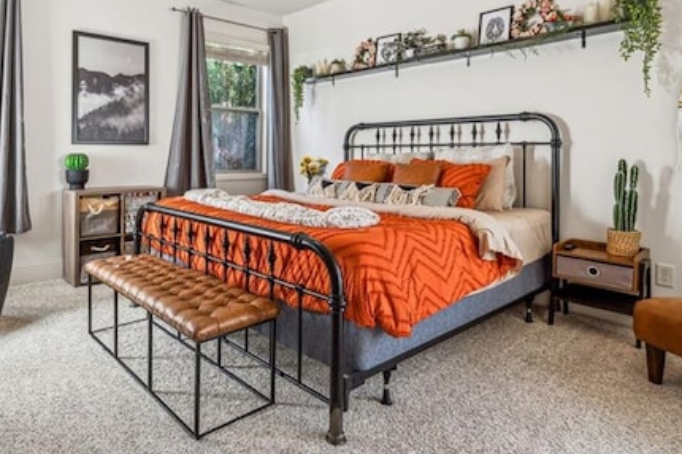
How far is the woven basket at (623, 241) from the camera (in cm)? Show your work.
Edges: (606, 243), (640, 243)
Real span ≈ 20.5 cm
Span in the image = 640 − 606 = 34 px
Focal length ≈ 460 px
Depth = focal length × real span / span in the image = 460 × 20.5 / 34 = 277.4 cm
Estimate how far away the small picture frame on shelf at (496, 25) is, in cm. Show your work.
Edges: (496, 8), (496, 43)
Real span ≈ 28.2 cm
Span in the image = 43 − 8 = 35 px
Depth = focal length × real span / span in the image = 460 × 28.2 / 35 = 370.6 cm
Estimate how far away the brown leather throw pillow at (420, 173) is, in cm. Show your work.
Edges: (393, 171), (440, 174)
Real span ≈ 36.2 cm
Span in the image = √((440 − 393)² + (174 − 171)²) = 47 px
Depth = focal length × real span / span in the image = 460 × 36.2 / 47 = 354.3 cm
